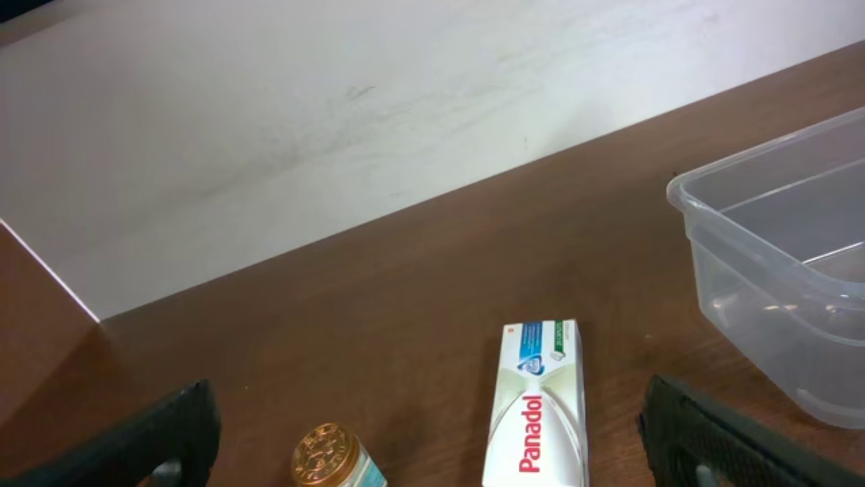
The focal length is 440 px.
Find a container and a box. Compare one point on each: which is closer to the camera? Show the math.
Container: pixel (771, 203), depth ≈ 28.0 cm
Box: pixel (535, 444), depth ≈ 23.4 cm
Comparison: 23.4 < 28.0
Answer: box
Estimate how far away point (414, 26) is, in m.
0.533
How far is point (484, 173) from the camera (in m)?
0.621
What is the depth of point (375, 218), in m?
0.638
